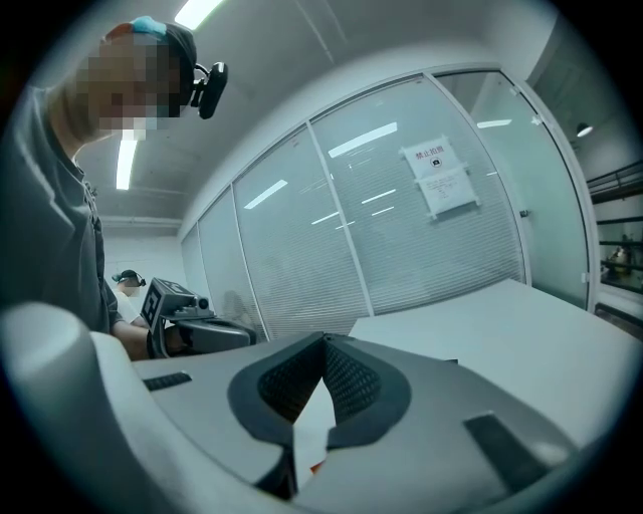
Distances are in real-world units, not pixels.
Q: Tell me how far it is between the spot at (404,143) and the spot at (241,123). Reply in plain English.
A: Roughly 77.0 in.
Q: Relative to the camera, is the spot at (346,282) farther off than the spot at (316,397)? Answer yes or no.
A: Yes.
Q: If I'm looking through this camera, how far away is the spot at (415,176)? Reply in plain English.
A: 30.8 in, roughly.
